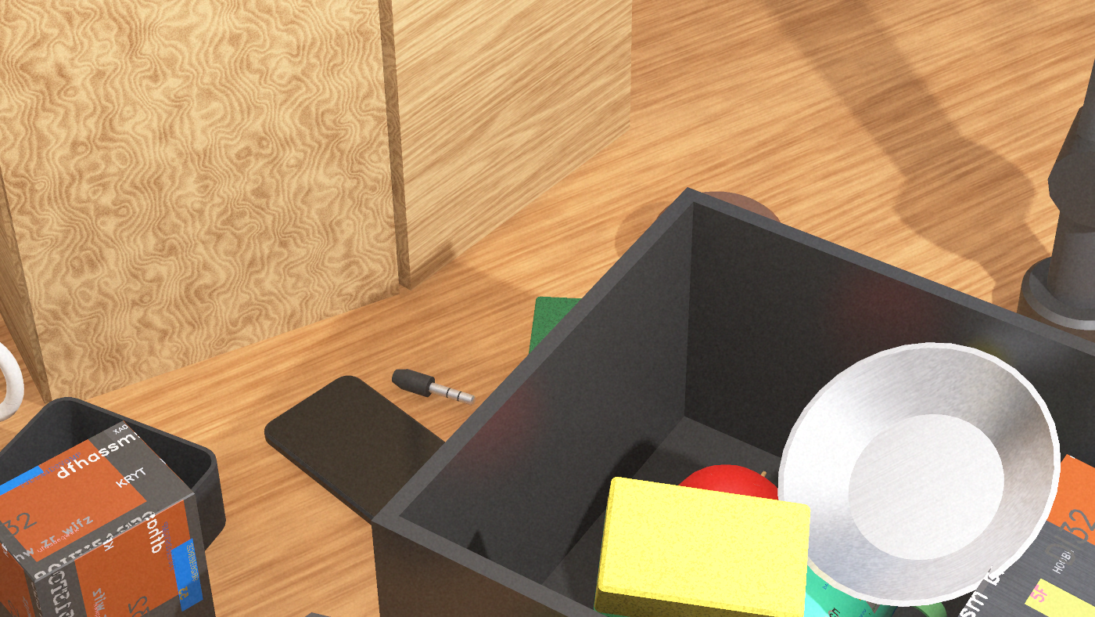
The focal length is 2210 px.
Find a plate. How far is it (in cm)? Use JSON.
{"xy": [921, 473], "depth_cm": 110.9}
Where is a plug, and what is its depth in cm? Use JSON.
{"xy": [428, 386], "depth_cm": 135.4}
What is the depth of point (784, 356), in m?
1.262
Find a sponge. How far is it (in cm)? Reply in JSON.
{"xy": [700, 553], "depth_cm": 105.3}
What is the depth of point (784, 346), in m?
1.257
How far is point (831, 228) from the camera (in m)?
1.477
